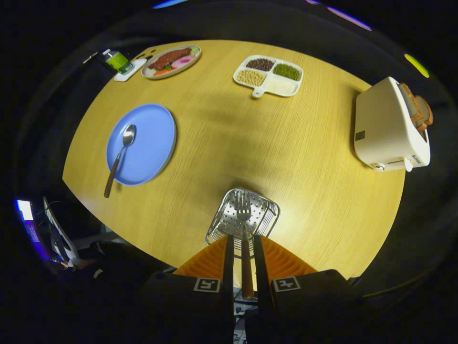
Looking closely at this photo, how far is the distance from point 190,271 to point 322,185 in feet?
0.928

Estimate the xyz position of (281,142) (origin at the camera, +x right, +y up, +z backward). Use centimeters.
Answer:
(10.2, 6.8, -29.2)

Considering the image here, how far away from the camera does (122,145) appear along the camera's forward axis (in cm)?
33.6

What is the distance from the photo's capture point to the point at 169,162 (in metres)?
0.322

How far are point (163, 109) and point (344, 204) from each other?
462mm

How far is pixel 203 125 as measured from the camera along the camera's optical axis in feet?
1.051

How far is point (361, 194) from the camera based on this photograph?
0.801ft

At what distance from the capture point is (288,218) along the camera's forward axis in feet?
0.876

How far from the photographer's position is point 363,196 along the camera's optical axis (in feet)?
0.796

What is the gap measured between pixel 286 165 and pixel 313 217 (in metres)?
0.129

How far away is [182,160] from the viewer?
31.6 centimetres

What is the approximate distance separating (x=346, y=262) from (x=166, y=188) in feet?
1.487

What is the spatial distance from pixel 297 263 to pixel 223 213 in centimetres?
19.2

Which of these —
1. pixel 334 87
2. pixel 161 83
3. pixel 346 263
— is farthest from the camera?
pixel 161 83

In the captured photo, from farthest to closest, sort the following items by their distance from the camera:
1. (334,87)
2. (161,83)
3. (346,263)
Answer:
(161,83) → (334,87) → (346,263)

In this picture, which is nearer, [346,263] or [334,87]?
[346,263]

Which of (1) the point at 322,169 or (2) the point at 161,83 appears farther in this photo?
(2) the point at 161,83

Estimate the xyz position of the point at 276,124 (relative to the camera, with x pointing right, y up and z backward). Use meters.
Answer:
(0.095, 0.112, -0.299)

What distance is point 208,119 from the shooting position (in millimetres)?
321

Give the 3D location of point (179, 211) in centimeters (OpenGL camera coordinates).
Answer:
(-10.4, -9.2, -30.1)

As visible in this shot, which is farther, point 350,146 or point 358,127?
point 350,146

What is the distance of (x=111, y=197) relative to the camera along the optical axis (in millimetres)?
339

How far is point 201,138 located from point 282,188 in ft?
0.651
